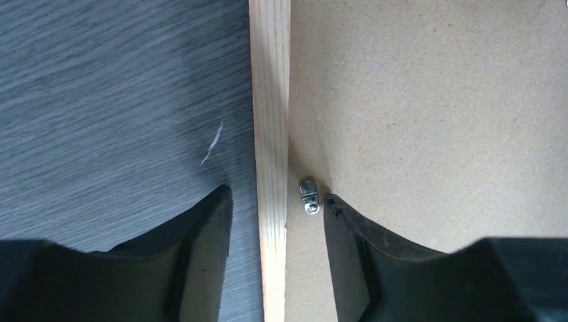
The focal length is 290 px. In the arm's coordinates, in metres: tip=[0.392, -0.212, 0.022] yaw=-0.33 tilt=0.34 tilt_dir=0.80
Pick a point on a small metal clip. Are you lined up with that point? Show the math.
Small metal clip: at (308, 188)
Going straight down, the gripper lands at: (277, 197)
Error right in the image ≈ 0.017 m
Error up in the image ≈ 0.004 m
Image right, in the arm's axes = (cos(yaw), sin(yaw)) = (cos(-0.33), sin(-0.33)) = (0.946, -0.324)
Image up, in the arm's axes = (-sin(yaw), cos(yaw)) = (0.324, 0.946)
Move = error right × image right + error up × image up = 0.017 × (0.946, -0.324) + 0.004 × (0.324, 0.946) = (0.017, -0.002) m
Goal = tip + move = (0.392, -0.212) + (0.017, -0.002) = (0.409, -0.214) m
Length of the move = √(0.017² + (-0.002)²) = 0.017 m
Lined up (within 0.02 m)? 0.017 < 0.02, so yes
